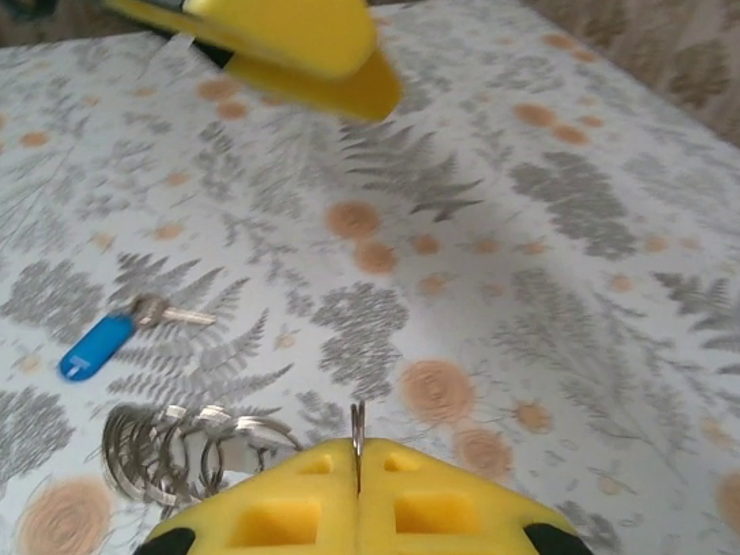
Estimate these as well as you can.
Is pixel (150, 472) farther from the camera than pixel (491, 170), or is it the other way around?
Pixel (491, 170)
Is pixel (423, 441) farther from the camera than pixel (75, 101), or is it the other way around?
Pixel (75, 101)
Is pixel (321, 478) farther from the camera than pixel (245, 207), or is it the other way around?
Pixel (245, 207)
